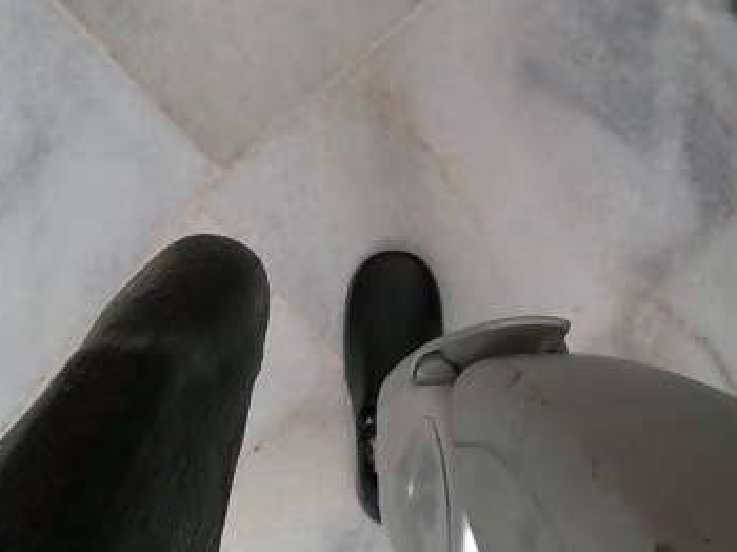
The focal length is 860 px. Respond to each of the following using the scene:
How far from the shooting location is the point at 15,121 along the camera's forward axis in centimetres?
62.6

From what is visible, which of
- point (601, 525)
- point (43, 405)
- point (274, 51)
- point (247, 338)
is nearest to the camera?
point (43, 405)

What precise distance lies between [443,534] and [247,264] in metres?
0.173

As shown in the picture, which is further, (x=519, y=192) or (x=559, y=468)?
(x=519, y=192)

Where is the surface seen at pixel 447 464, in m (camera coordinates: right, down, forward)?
(0.024, 0.056, 0.256)

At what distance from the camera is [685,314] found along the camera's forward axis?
626 mm

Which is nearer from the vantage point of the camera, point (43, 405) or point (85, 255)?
point (43, 405)

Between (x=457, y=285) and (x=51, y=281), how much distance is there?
0.945 feet

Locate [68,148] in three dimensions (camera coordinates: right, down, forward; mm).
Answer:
(-209, -90, 626)

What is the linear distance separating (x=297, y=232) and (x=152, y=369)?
21.78 inches

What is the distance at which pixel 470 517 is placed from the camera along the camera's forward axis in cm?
21.6

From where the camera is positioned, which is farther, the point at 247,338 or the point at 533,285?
the point at 533,285

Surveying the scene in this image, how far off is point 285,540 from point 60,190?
29.6 cm

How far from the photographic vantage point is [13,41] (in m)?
0.624

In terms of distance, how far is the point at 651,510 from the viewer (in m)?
0.134

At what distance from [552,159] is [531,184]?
0.97 inches

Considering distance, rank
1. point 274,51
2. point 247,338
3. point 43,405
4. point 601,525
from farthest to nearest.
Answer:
point 274,51 > point 601,525 > point 247,338 > point 43,405

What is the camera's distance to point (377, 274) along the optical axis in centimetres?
61.1

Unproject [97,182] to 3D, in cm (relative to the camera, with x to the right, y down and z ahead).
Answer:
(-18.9, -6.7, 62.6)

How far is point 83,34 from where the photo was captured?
0.623 m

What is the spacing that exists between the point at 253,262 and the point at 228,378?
19mm

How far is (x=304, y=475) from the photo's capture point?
2.064 feet

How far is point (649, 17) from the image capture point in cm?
61.8
